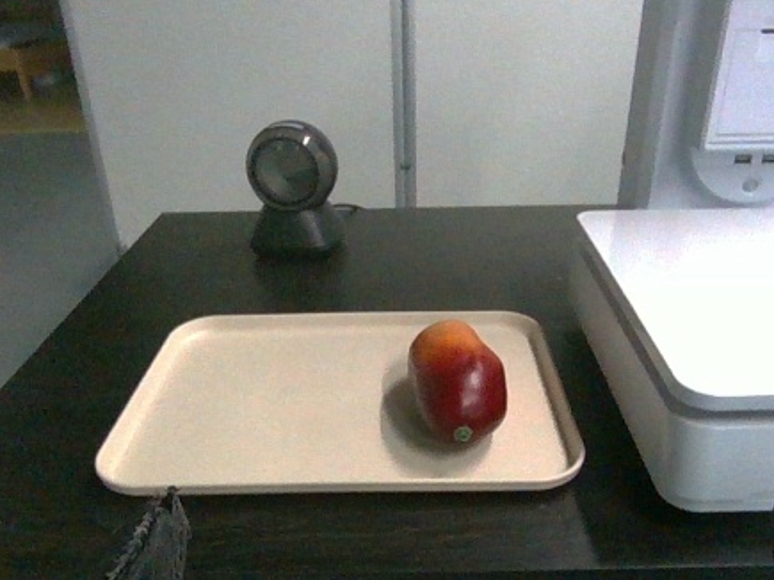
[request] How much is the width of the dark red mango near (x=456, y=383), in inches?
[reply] Roughly 2.4 inches.
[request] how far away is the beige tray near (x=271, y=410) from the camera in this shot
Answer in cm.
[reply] Roughly 50.2 centimeters.
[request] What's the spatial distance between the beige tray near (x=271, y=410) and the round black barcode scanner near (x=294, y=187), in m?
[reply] Roughly 0.310 meters.
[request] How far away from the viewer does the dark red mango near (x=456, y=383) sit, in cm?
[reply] Roughly 43.6 centimeters.
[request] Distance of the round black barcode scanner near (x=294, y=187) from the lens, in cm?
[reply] Roughly 72.7 centimeters.
